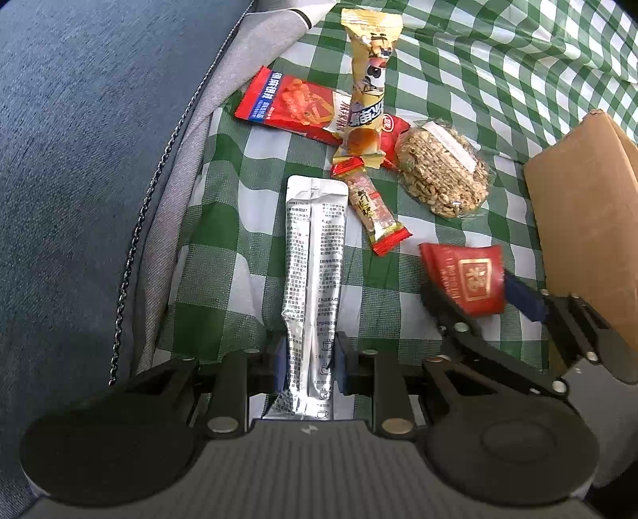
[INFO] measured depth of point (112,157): 0.097 metres.
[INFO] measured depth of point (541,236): 0.234 metres.
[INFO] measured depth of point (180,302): 0.142 metres.
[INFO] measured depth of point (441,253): 0.177 metres.
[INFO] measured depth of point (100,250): 0.102 metres.
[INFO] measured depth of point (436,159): 0.199 metres.
